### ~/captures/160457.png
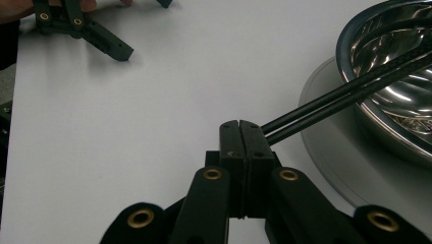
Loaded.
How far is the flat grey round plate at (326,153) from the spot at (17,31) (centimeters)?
Roughly 36.3 centimeters in a straight line.
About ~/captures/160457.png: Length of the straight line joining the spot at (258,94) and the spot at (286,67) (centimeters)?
It's about 4.0 centimeters.
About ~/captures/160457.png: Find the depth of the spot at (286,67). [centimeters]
Its depth is about 19.7 centimeters.
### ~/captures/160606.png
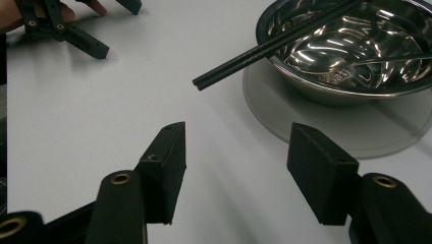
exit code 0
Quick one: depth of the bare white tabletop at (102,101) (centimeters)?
22.4 centimeters, roughly.
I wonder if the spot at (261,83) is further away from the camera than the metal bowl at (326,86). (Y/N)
Y
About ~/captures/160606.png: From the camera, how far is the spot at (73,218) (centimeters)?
The camera is 6.2 centimeters from the spot at (73,218).
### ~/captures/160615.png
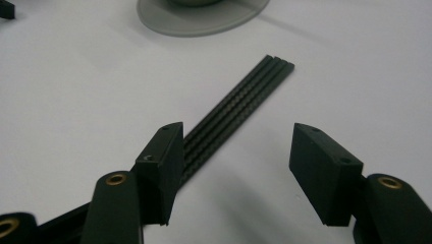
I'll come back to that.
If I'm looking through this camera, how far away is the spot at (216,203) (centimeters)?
13.4 centimeters.
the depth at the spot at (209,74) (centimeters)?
Somewhere near 19.2 centimeters.
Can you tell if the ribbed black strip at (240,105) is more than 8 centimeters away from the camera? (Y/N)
Y
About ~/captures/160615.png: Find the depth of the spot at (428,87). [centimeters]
Close to 15.9 centimeters.
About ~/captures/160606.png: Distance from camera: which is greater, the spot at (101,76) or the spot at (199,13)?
My answer is the spot at (199,13).
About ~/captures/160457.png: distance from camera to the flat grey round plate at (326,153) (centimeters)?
Looks like 14.6 centimeters.
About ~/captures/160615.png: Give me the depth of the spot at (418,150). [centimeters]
13.6 centimeters from the camera.
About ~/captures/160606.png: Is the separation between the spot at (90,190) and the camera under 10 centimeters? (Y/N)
N
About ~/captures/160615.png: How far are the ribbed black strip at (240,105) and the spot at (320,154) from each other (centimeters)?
Just about 9.4 centimeters.
